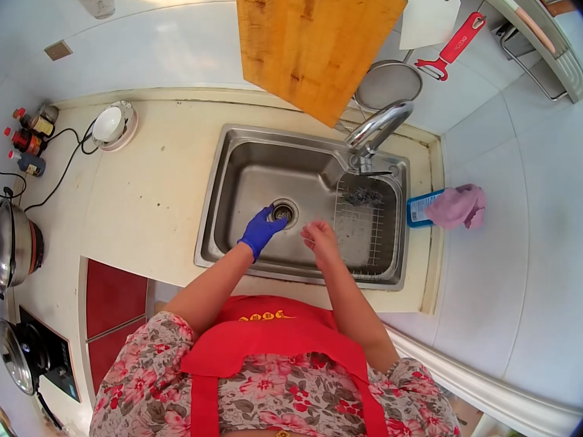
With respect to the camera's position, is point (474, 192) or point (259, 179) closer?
point (474, 192)

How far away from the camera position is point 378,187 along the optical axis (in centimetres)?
76.8

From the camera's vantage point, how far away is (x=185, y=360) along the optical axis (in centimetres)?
21.7

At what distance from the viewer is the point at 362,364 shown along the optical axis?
9.58 inches

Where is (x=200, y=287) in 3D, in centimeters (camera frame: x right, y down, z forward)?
(-15.8, 12.1, 37.8)

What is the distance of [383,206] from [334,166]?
22.7cm

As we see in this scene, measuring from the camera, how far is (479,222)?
44.9 centimetres

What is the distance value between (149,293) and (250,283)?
3.095 feet

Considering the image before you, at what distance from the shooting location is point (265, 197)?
2.859 feet

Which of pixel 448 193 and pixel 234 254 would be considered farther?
pixel 448 193

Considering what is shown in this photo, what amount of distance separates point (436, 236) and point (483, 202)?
0.828 feet

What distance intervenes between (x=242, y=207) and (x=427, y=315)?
73.1cm

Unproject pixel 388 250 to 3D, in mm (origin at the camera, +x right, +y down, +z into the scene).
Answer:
(309, 100, 704)

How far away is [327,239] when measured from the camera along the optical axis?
51.7 centimetres

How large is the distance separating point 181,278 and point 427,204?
71.7 centimetres

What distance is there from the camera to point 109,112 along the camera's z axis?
22.03 inches

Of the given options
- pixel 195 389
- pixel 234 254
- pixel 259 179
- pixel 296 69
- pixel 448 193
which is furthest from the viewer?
pixel 259 179

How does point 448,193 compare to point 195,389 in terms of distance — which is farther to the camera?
point 448,193

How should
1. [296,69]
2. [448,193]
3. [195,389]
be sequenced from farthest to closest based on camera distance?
1. [448,193]
2. [296,69]
3. [195,389]

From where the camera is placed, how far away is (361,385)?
206 millimetres

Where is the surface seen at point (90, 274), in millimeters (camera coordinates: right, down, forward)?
(-1505, 430, 1262)

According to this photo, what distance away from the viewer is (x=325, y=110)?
1.376ft

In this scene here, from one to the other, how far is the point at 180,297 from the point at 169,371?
0.19 m
